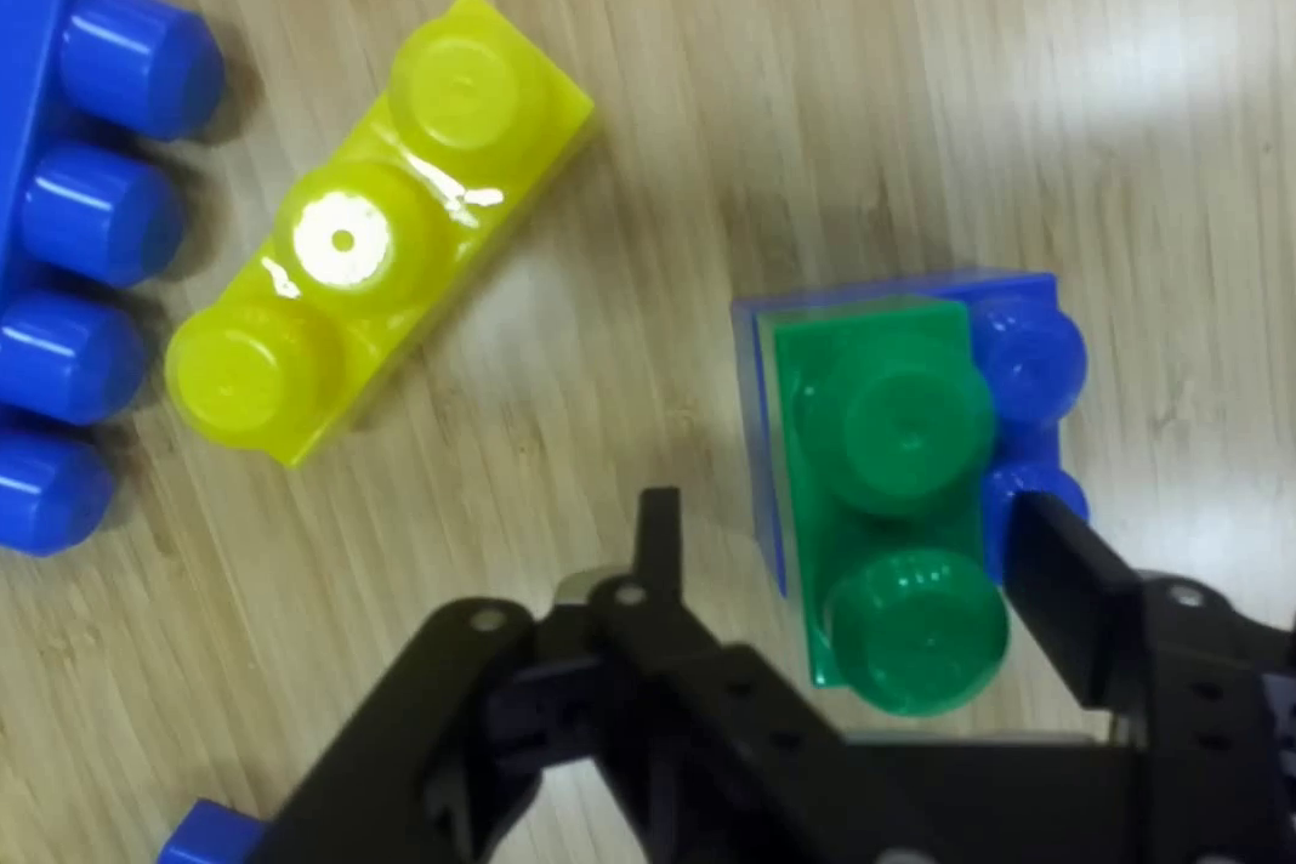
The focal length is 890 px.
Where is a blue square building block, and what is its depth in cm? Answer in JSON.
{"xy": [1028, 346], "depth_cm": 15.9}
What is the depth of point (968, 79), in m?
0.207
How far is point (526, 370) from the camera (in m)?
0.214
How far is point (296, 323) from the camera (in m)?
0.161
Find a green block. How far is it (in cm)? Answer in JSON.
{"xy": [877, 388], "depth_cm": 12.4}
